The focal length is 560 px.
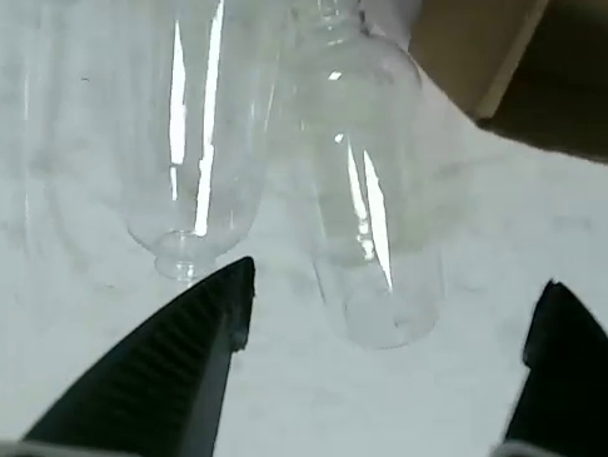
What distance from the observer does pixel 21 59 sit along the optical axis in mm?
175

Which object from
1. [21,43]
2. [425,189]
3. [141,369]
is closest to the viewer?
[141,369]

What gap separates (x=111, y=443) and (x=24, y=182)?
0.14 m

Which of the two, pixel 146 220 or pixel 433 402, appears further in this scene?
pixel 433 402

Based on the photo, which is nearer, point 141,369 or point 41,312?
point 141,369

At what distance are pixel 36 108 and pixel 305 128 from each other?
90mm

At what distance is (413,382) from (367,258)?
80mm

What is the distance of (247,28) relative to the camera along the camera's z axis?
7.16 inches

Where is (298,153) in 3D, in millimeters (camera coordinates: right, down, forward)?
(-2, -28, 207)

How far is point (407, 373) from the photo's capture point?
275mm

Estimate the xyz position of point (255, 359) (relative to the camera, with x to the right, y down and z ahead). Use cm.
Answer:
(-2.1, 5.9, 25.2)

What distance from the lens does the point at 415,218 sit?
23.1 cm

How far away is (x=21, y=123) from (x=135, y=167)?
0.04m

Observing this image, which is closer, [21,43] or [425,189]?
[21,43]

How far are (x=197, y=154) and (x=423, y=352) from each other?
14.5cm

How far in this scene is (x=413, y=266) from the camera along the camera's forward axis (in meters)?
0.24

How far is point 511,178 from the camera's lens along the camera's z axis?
0.23 m

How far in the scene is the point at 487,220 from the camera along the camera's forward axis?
0.785 feet

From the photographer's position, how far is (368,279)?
0.24 meters

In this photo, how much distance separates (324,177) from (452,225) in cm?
6.2

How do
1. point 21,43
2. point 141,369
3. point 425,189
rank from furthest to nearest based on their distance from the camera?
point 425,189, point 21,43, point 141,369

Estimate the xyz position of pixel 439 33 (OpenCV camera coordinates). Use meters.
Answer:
(0.042, -0.061, 0.176)

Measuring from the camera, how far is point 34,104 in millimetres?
183
